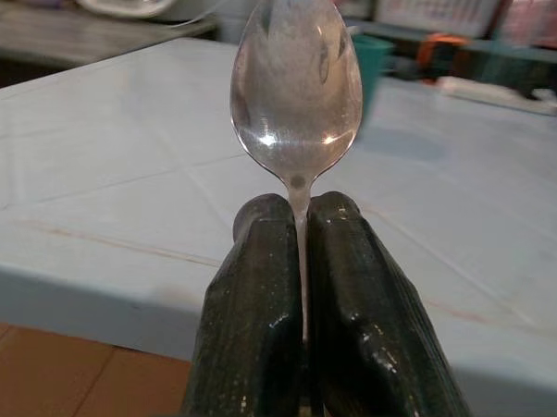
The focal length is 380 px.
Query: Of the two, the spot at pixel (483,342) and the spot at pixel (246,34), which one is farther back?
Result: spot at pixel (483,342)
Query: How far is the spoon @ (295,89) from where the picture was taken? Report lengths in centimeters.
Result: 11.5
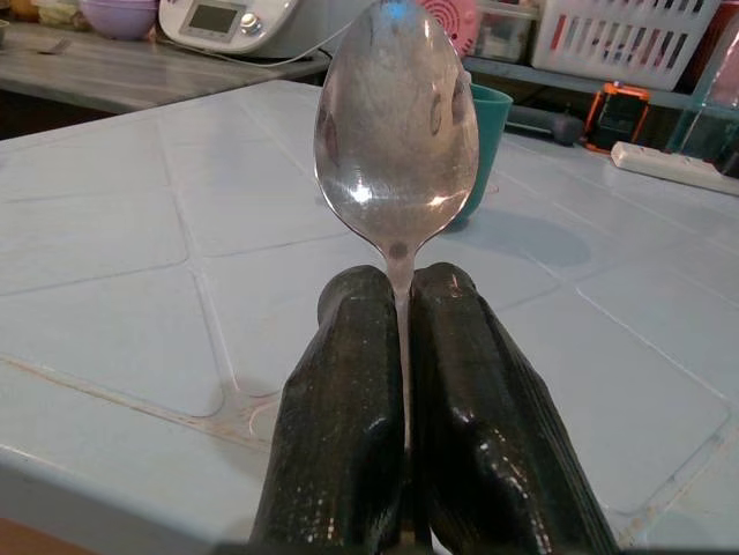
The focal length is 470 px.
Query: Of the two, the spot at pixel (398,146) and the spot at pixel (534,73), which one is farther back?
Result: spot at pixel (534,73)
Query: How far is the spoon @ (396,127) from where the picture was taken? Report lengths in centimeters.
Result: 11.6
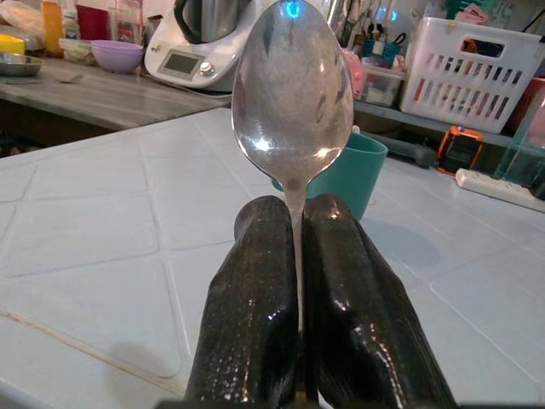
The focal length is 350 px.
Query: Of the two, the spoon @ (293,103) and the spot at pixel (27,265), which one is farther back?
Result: spot at pixel (27,265)
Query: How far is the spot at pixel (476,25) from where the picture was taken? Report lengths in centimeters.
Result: 67.3
